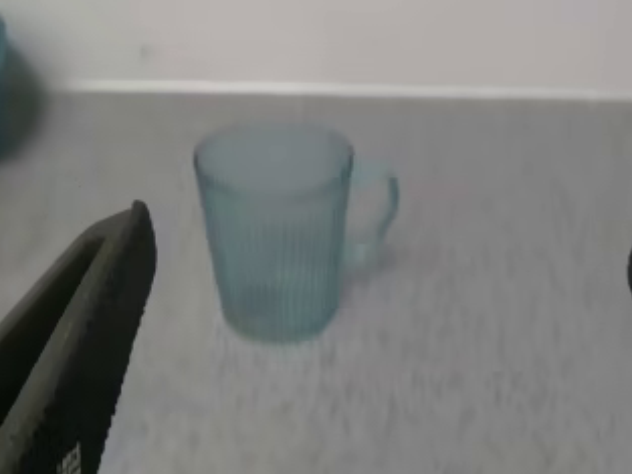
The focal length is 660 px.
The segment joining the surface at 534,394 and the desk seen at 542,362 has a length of 1 inch.
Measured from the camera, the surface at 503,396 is 14 inches away.
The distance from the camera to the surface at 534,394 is 14 inches.
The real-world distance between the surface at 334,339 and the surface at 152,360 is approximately 4 inches.
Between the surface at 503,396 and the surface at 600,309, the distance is 4 inches.
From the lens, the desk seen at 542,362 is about 15 inches away.
